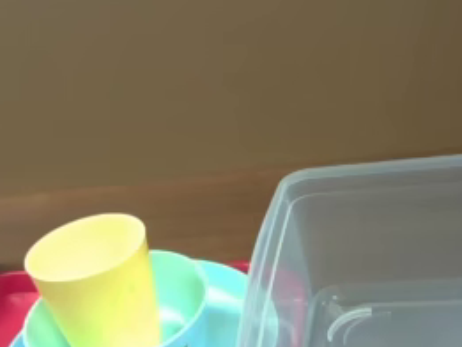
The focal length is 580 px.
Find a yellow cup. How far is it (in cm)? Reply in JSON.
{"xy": [103, 245], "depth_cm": 36.1}
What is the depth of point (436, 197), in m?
0.35
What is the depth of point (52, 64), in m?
0.62
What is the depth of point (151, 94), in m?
0.62
